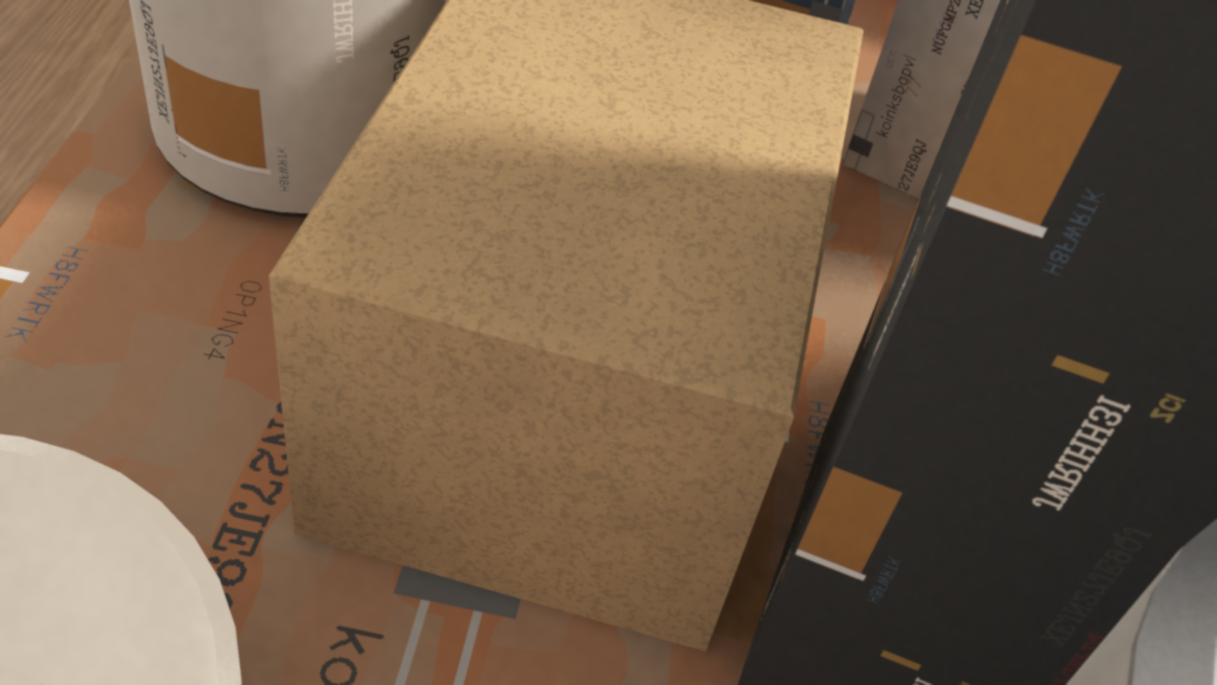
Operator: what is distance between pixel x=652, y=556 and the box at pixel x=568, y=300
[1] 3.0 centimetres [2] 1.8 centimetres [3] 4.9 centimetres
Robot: 3
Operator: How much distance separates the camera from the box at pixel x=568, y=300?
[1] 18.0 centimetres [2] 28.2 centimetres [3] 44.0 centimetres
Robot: 1
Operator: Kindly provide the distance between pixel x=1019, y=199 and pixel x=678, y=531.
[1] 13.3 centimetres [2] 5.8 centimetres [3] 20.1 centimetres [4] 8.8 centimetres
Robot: 4
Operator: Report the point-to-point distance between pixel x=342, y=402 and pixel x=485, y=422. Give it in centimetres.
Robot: 2.4 centimetres
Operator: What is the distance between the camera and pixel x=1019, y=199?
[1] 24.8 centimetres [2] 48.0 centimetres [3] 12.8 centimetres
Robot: 3
